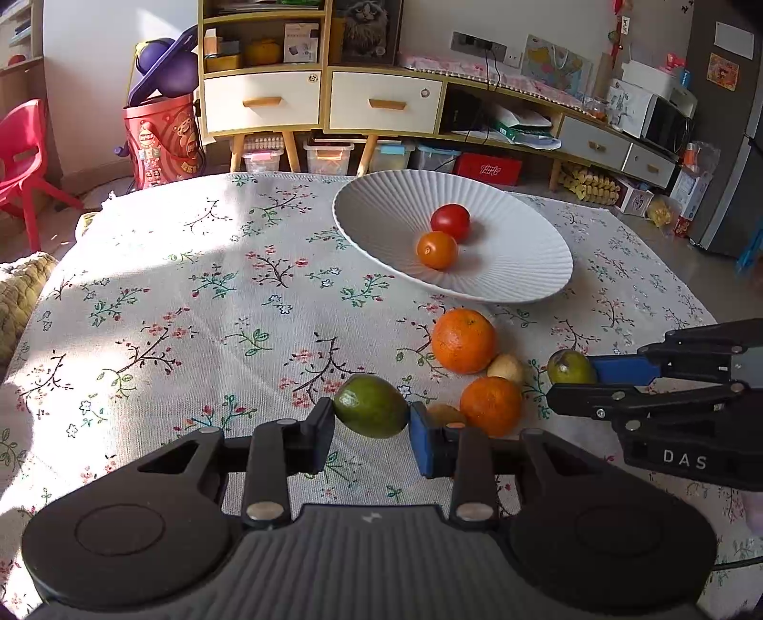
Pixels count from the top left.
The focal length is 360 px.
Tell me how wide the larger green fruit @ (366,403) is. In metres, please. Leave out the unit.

0.031

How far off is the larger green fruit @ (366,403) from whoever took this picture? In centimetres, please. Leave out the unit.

14.3

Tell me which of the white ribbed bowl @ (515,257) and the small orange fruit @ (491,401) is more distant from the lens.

white ribbed bowl

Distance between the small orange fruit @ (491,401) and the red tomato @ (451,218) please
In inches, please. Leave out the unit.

7.4

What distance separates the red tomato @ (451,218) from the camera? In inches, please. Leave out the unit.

12.1

